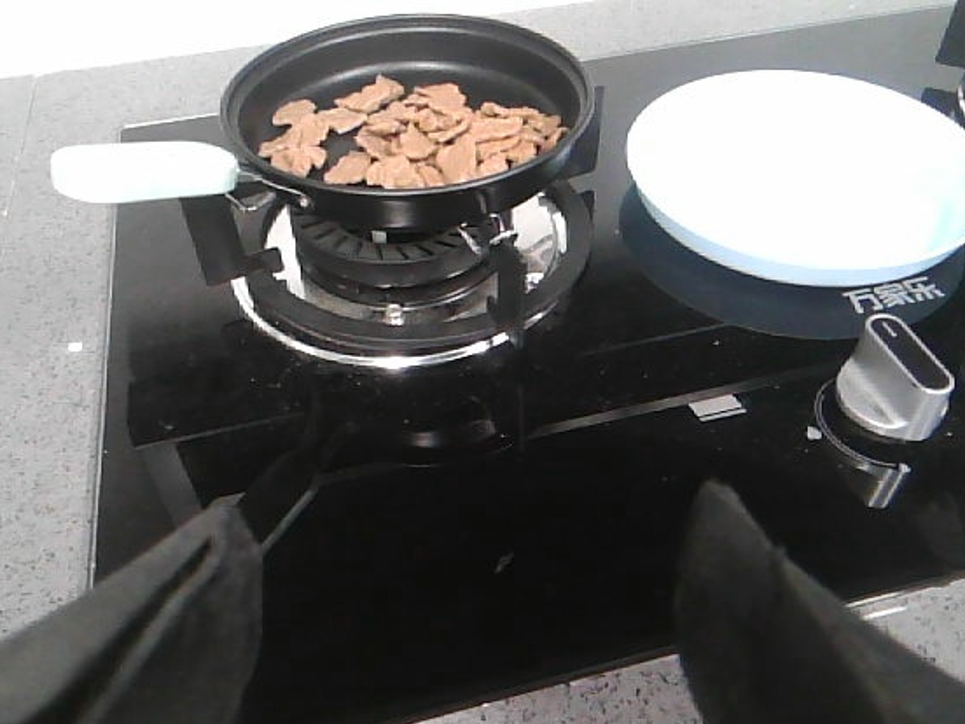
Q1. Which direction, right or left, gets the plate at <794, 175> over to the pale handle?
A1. Left

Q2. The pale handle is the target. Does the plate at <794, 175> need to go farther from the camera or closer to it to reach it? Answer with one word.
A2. Closer

